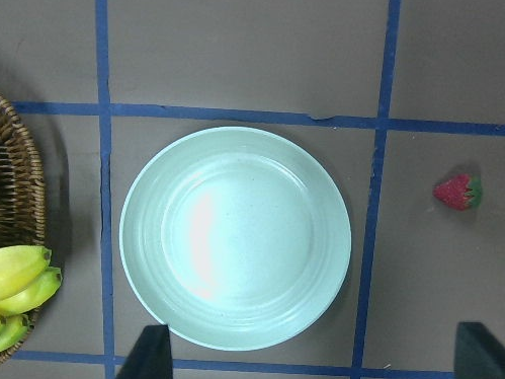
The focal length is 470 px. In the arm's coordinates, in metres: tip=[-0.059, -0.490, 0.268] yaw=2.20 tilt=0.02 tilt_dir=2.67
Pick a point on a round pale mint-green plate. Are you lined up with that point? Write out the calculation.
Round pale mint-green plate: pixel (235, 231)
Going straight down, the gripper lands at: (292, 205)
Error right in the picture ≈ -0.051 m
Error up in the picture ≈ -0.023 m
Picture right, in the arm's axes = (cos(yaw), sin(yaw)) = (cos(2.20), sin(2.20)) = (-0.589, 0.808)
Picture up, in the arm's axes = (-sin(yaw), cos(yaw)) = (-0.808, -0.589)
Move = error right * picture right + error up * picture up = -0.051 * (-0.589, 0.808) + (-0.023) * (-0.808, -0.589) = (0.049, -0.028) m
New position = tip + move = (-0.059, -0.490) + (0.049, -0.028) = (-0.010, -0.518) m
Distance to move = sqrt(0.049^2 + (-0.028)^2) = 0.056 m
Lined up (within 0.02 m)? 0.056 >= 0.02, so no
